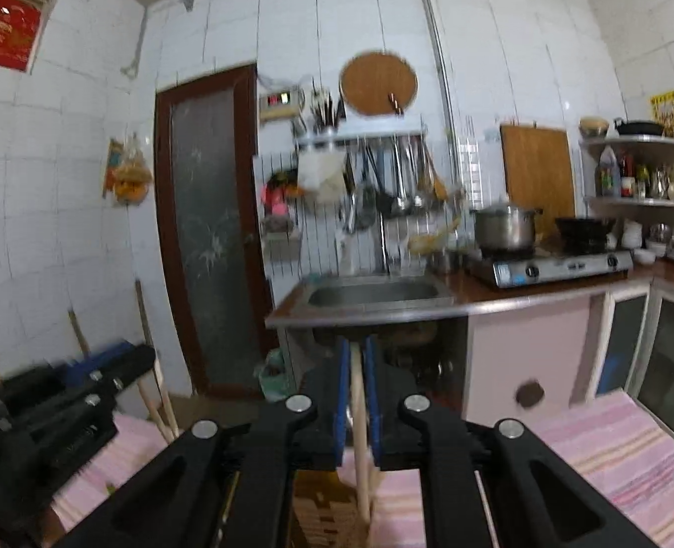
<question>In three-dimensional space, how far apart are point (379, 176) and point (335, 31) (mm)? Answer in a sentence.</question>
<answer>The distance of point (379, 176) from point (335, 31) is about 842 millimeters.</answer>
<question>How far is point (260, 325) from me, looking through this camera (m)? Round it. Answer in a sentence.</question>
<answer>In this image, the depth of point (260, 325) is roughly 1.58 meters.</answer>
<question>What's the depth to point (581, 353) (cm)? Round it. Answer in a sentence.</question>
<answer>The z-distance from the camera to point (581, 353) is 92 centimeters.</answer>
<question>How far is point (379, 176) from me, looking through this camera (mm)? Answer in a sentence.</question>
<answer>Measured from the camera, point (379, 176) is 1284 millimeters away.</answer>
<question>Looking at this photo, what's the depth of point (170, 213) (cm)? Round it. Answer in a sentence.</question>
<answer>In camera coordinates, point (170, 213) has a depth of 150 centimeters.</answer>
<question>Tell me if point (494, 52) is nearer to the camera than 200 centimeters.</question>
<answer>Yes</answer>
